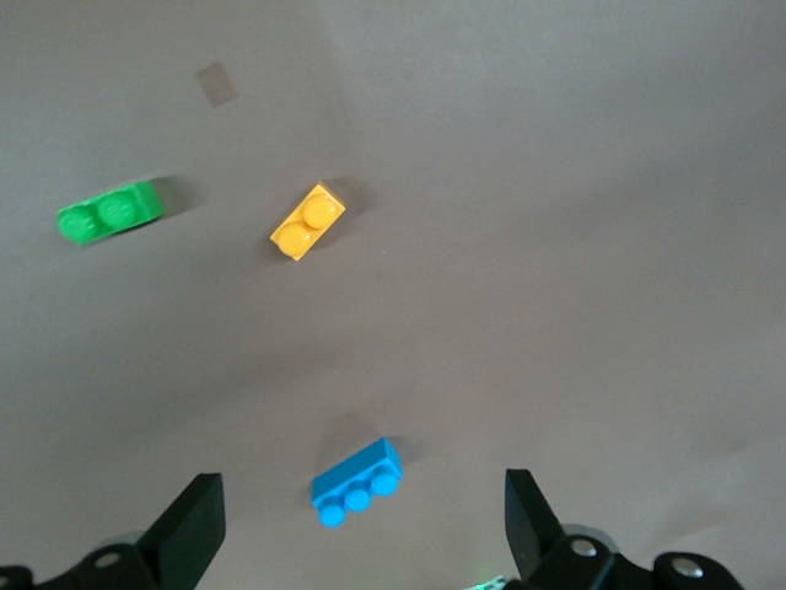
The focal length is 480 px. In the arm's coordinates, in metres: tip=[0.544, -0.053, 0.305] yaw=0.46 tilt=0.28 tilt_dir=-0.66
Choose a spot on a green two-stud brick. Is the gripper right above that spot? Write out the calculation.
Green two-stud brick: pixel (132, 205)
Going straight down, the gripper lands at: (345, 259)
Error right in the image ≈ -0.163 m
Error up in the image ≈ 0.064 m
Image right, in the arm's axes = (cos(yaw), sin(yaw)) = (cos(0.46), sin(0.46)) = (0.896, 0.444)
Image up, in the arm's axes = (-sin(yaw), cos(yaw)) = (-0.444, 0.896)
Move = error right × image right + error up × image up = -0.163 × (0.896, 0.444) + 0.064 × (-0.444, 0.896) = (-0.174, -0.015) m
New position = tip + move = (0.544, -0.053) + (-0.174, -0.015) = (0.370, -0.068) m
Distance to move = √((-0.174)² + (-0.015)²) = 0.175 m
Lined up (within 0.02 m)? 0.175 ≥ 0.02, so no
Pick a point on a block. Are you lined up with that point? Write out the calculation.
Block: pixel (370, 473)
Going straight down, the gripper lands at: (345, 259)
Error right in the image ≈ 0.014 m
Error up in the image ≈ -0.219 m
Image right, in the arm's axes = (cos(yaw), sin(yaw)) = (cos(0.46), sin(0.46)) = (0.896, 0.444)
Image up, in the arm's axes = (-sin(yaw), cos(yaw)) = (-0.444, 0.896)
Move = error right × image right + error up × image up = 0.014 × (0.896, 0.444) + (-0.219) × (-0.444, 0.896) = (0.110, -0.190) m
New position = tip + move = (0.544, -0.053) + (0.110, -0.190) = (0.654, -0.243) m
Distance to move = √(0.110² + (-0.190)²) = 0.220 m
Lined up (within 0.02 m)? 0.220 ≥ 0.02, so no
